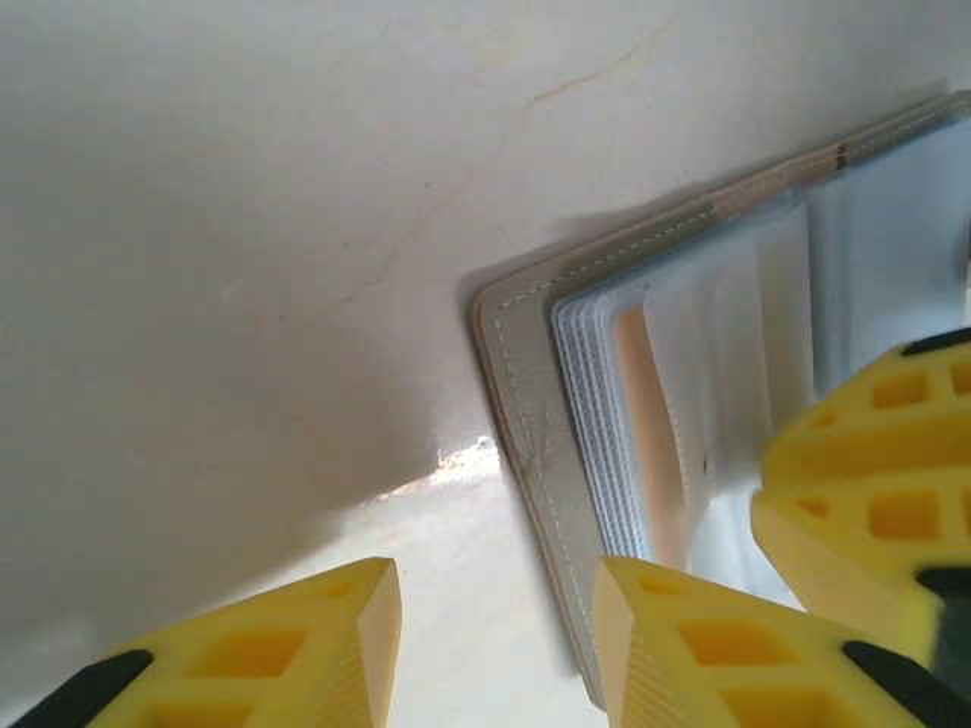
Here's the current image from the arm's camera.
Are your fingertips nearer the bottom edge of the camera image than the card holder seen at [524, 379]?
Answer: yes
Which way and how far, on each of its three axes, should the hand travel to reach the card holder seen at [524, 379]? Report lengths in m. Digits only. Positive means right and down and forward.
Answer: +0.005, -0.020, +0.033
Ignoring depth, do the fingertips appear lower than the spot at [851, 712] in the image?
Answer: no
